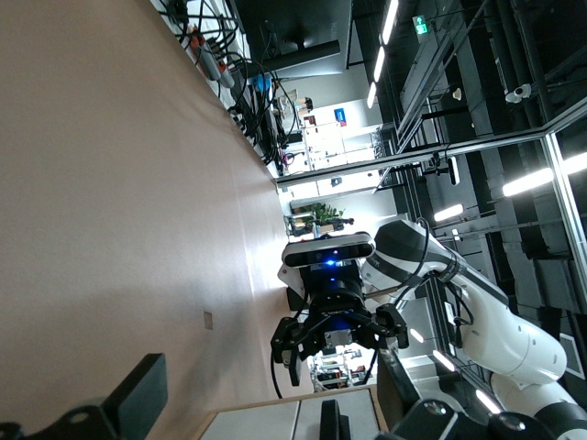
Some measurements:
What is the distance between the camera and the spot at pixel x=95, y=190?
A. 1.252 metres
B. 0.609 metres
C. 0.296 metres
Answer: C
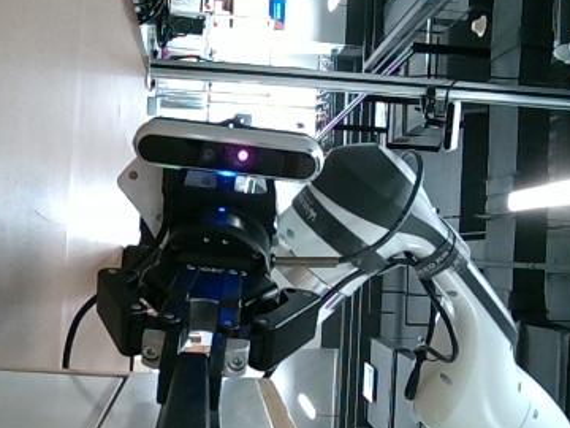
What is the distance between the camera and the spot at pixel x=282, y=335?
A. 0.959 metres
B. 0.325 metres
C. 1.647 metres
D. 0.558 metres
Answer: B
